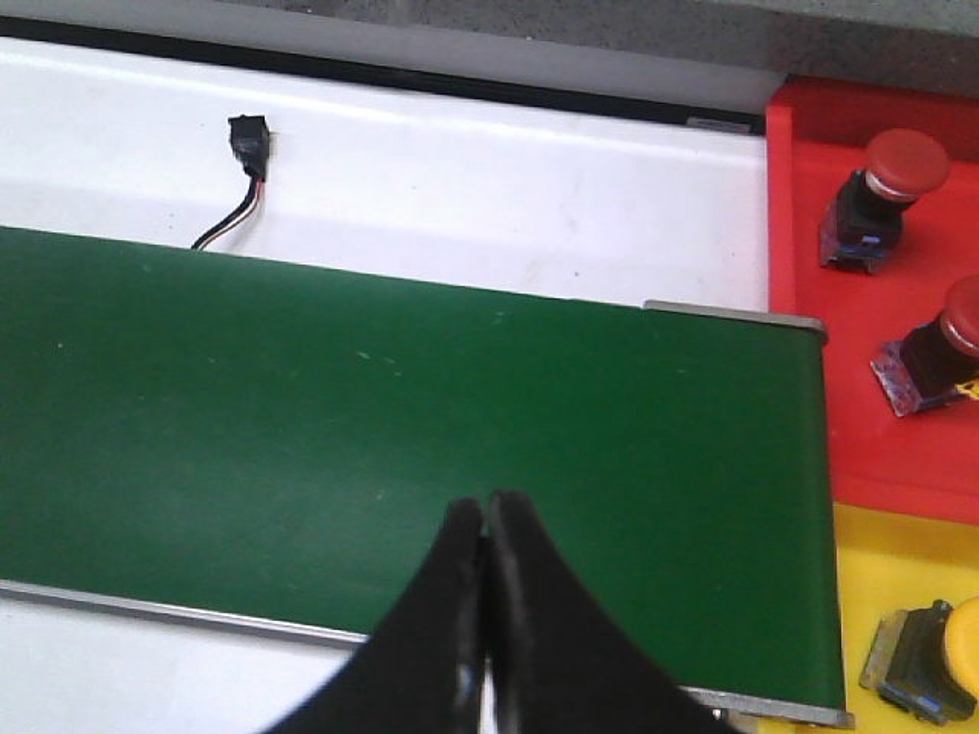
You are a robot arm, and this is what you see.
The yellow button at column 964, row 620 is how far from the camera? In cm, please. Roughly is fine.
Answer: 26 cm.
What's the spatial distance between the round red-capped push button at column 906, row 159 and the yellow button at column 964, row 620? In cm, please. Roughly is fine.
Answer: 21 cm.
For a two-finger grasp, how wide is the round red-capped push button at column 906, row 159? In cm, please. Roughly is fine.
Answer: 4 cm.
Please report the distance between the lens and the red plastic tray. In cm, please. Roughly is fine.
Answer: 36 cm.
